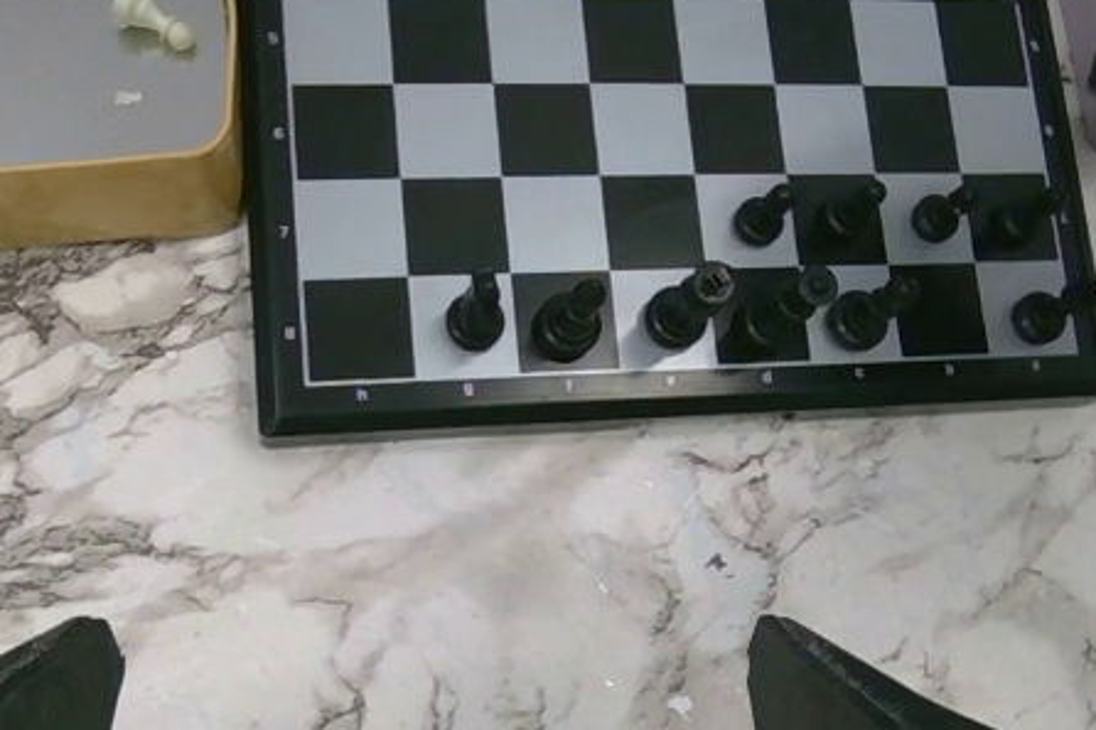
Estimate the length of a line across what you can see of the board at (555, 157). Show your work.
Actual span ≈ 27.9 cm
Endpoints: (249, 173), (1069, 132)
Apparent span = √((1069 − 249)² + (173 − 132)²) = 821 px
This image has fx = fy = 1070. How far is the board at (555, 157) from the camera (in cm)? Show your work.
Distance = focal length × actual span / apparent span = 1070 × 27.9 / 821 = 36.4 cm
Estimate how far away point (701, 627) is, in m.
0.34
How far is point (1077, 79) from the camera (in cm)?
38.6
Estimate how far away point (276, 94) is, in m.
0.33
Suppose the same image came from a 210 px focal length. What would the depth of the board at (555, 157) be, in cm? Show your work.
Distance = focal length × actual span / apparent span = 210 × 27.9 / 821 = 7.1 cm
